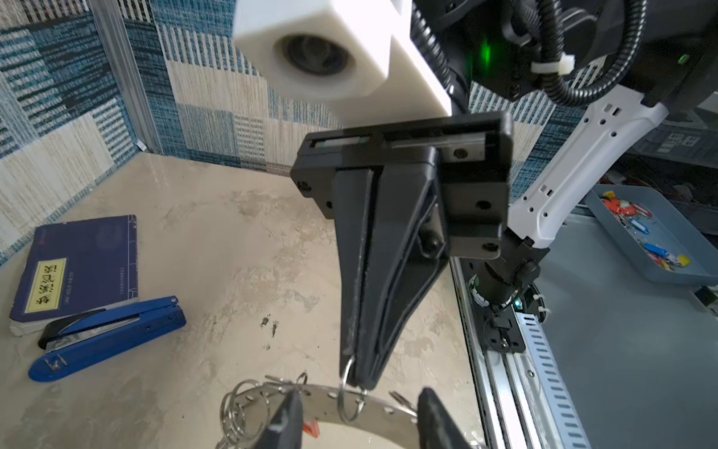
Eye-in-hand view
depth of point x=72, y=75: 551mm
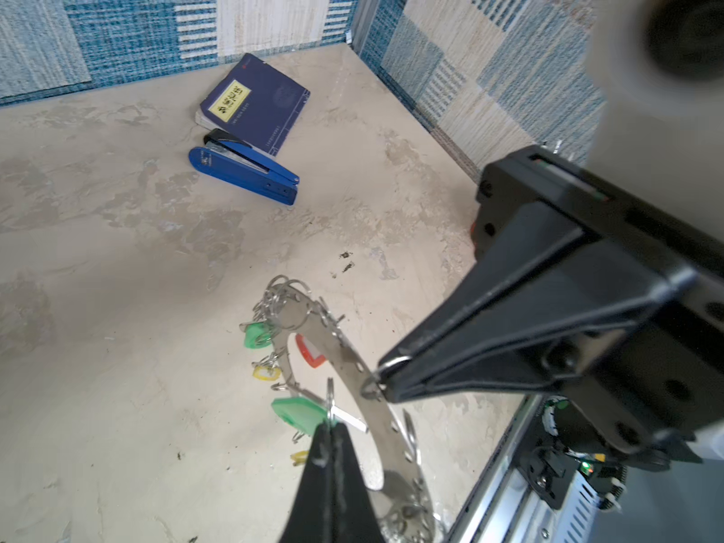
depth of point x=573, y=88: 537mm
